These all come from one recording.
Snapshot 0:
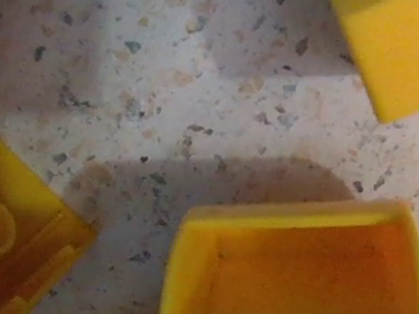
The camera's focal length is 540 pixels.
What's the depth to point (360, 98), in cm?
8.8 cm
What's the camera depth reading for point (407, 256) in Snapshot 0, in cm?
6.8 cm
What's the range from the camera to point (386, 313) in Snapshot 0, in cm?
7.4 cm
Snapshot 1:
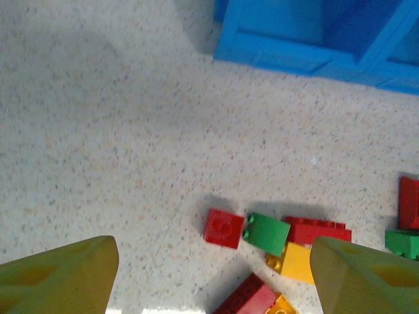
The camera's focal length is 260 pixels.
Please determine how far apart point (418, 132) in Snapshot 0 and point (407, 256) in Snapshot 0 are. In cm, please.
2.7 cm
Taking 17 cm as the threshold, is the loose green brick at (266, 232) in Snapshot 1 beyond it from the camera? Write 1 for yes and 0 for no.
1
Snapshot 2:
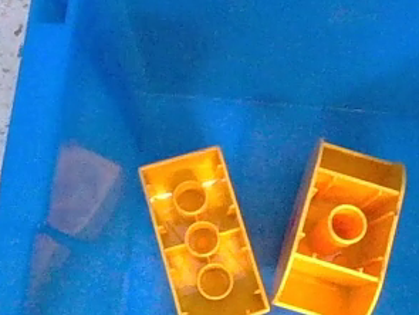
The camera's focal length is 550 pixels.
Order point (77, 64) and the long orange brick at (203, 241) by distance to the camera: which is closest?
point (77, 64)
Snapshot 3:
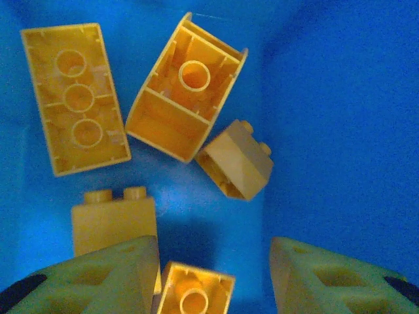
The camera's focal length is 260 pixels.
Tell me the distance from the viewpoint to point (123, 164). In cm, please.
13.2 cm
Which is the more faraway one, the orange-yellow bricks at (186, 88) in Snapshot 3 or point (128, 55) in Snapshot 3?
point (128, 55) in Snapshot 3
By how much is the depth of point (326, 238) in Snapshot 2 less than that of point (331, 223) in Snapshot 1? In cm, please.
7.4 cm
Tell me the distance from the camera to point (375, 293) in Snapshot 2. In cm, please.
17.7 cm
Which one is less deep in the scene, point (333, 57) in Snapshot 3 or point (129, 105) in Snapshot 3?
point (333, 57) in Snapshot 3
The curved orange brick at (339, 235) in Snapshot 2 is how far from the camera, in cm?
19.1 cm
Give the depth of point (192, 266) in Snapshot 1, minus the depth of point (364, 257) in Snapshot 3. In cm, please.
16.8 cm
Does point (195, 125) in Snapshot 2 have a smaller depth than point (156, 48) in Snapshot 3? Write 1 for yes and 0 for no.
0
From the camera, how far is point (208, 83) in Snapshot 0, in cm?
9.3 cm
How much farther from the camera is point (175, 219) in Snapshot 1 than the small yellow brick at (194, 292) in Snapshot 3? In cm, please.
13.8 cm
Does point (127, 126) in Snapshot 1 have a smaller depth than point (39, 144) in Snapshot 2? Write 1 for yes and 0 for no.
0
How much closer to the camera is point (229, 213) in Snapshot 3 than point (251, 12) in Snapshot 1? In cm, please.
15.6 cm
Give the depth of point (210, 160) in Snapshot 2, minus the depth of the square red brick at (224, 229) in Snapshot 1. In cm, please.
-3.3 cm
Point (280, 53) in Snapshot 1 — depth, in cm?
24.2 cm
